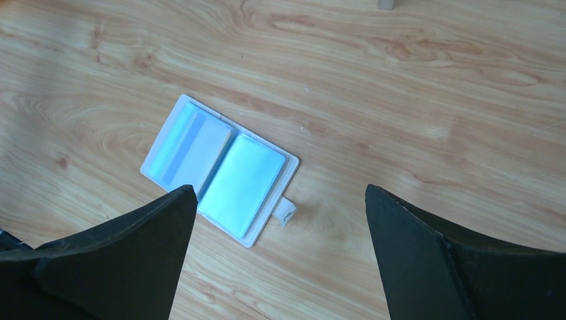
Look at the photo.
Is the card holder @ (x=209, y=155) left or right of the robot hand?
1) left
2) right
1)
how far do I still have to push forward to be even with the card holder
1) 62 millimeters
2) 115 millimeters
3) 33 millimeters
2)
